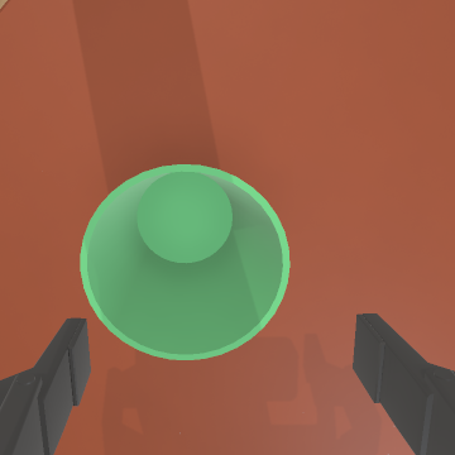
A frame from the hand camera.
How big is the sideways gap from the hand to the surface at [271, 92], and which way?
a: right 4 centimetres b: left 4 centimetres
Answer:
a
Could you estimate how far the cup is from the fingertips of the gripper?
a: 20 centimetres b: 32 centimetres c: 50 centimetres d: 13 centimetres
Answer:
d
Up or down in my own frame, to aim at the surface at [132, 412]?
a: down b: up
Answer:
a
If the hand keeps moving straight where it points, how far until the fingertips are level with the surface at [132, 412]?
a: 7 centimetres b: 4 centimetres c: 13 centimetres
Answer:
c
